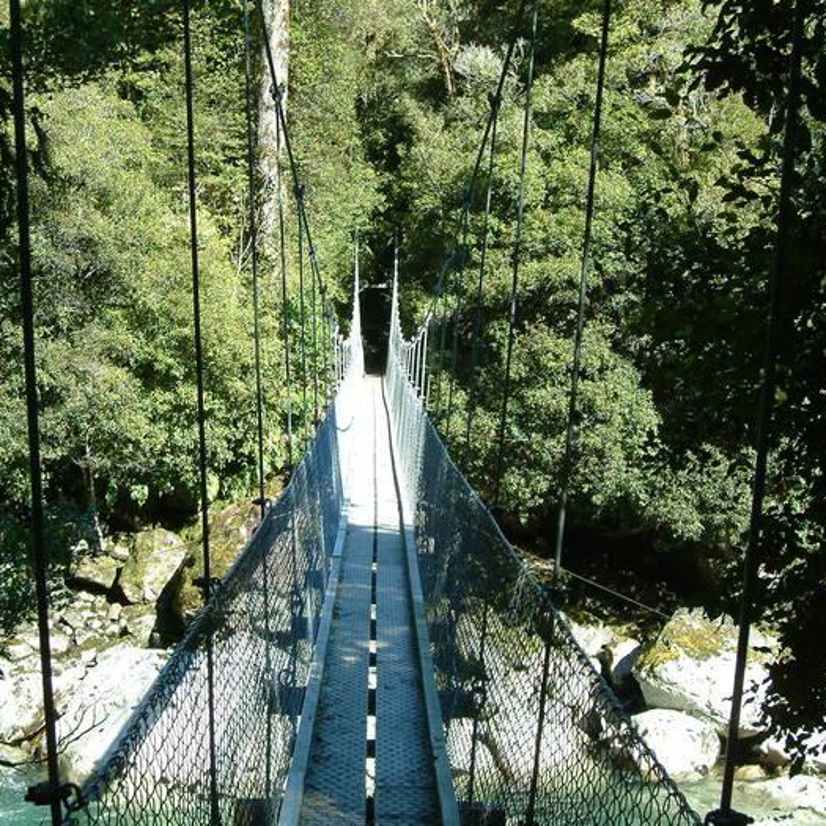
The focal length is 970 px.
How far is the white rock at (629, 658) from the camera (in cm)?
757.4
